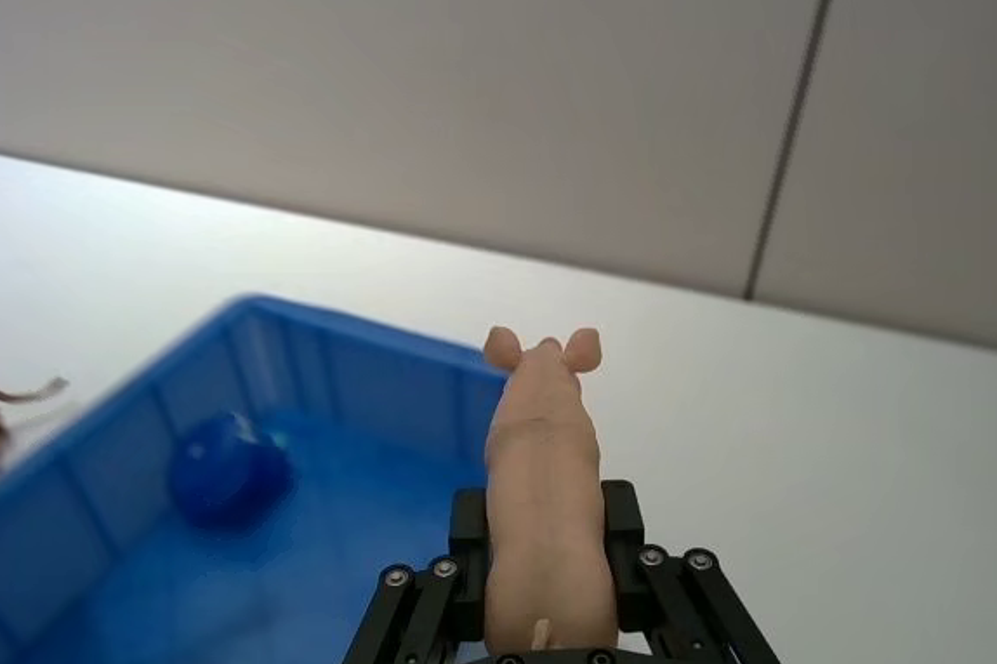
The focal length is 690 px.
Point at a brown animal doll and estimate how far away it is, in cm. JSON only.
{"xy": [551, 591], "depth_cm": 14.2}
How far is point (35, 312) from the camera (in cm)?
45.3
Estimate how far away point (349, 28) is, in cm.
47.1
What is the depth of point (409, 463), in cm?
35.3
